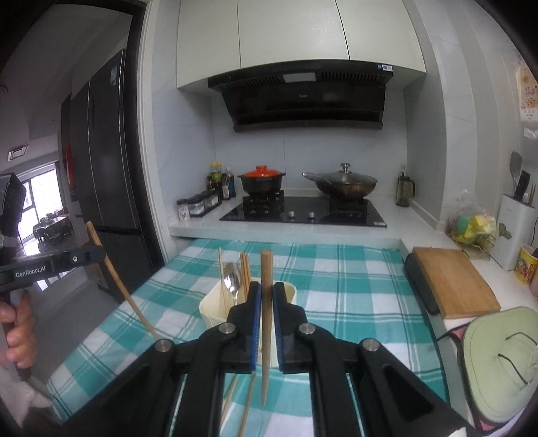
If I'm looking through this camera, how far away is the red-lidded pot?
Approx. 980 mm.

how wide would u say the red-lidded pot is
Approx. 206 mm.

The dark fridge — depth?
Approx. 864 mm.

